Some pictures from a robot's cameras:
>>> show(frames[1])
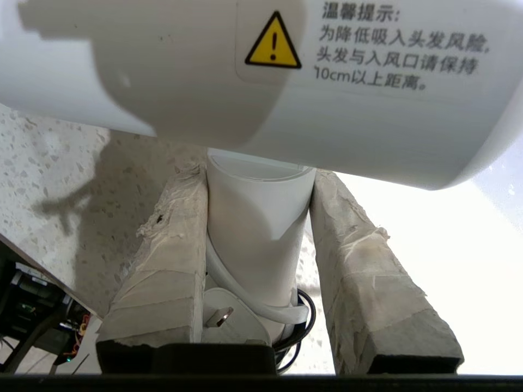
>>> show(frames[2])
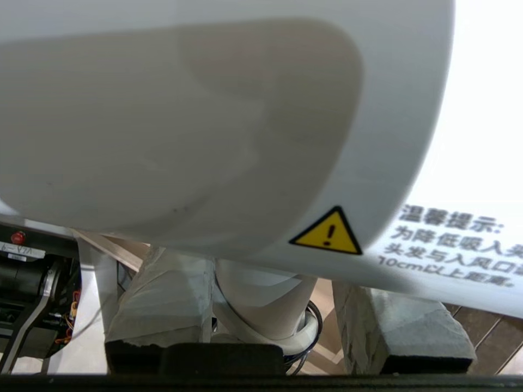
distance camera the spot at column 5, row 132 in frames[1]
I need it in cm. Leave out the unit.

19.1

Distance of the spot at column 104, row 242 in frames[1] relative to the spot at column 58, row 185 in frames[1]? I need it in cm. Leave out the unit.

4.5

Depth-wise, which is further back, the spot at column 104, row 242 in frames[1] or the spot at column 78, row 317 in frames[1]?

spot at column 78, row 317 in frames[1]

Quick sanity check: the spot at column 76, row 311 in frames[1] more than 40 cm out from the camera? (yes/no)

yes

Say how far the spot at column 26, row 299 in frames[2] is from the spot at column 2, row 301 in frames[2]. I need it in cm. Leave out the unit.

4.5

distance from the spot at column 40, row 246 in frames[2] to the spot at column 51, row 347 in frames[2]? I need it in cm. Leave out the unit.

26.0

